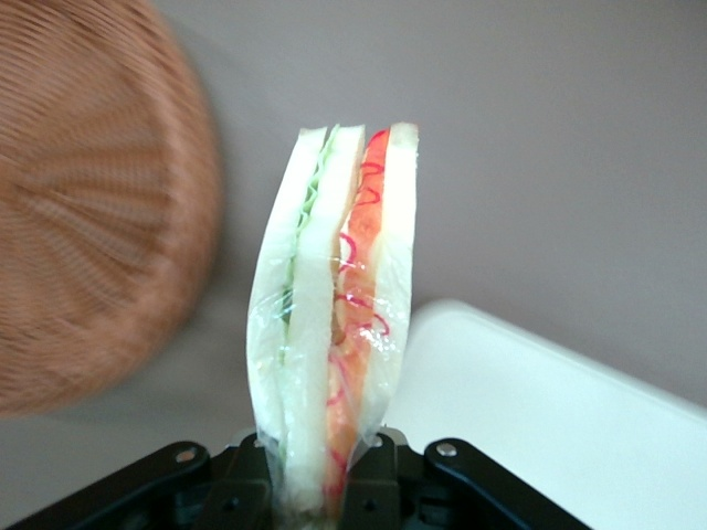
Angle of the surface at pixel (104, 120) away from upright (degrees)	88
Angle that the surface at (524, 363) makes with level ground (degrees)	0
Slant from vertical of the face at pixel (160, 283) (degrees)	34
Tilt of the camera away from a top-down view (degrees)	10
